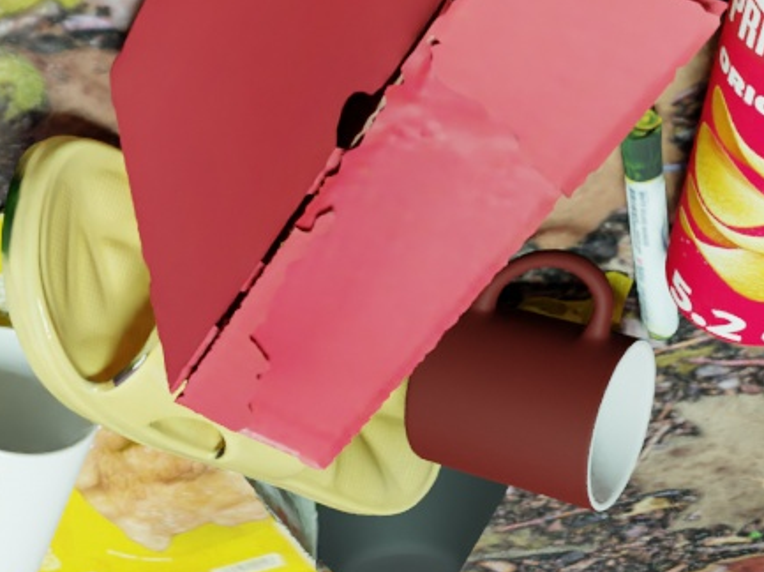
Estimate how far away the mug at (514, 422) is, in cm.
67.2
